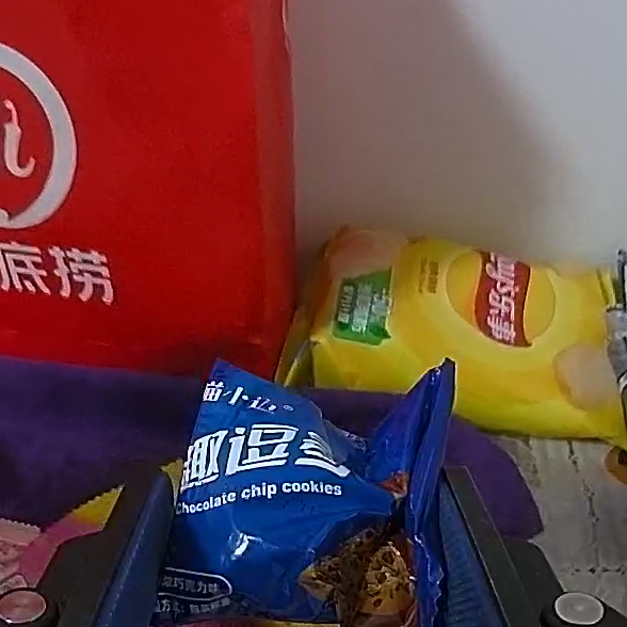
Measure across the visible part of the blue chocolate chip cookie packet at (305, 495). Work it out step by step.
Physical span ≈ 4.3 cm
Edges: (180, 490), (436, 502)
Apparent span = √((436 − 180)² + (502 − 490)²) = 256 px
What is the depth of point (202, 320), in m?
0.273
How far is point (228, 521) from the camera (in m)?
0.102
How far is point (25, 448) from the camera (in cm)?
29.9
